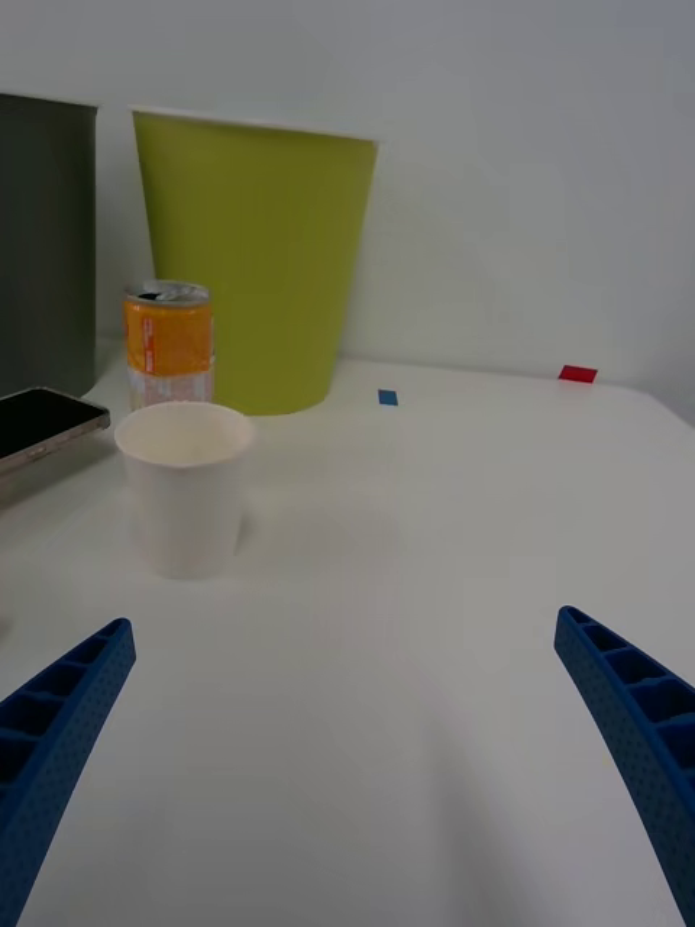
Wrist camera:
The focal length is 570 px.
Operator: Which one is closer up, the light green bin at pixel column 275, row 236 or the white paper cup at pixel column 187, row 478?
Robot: Looks like the white paper cup.
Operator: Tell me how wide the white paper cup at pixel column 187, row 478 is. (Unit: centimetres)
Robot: Something like 5.6 centimetres.
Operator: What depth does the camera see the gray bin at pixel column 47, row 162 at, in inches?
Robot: About 15.3 inches.
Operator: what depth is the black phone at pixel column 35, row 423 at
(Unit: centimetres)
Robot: Around 36.9 centimetres.
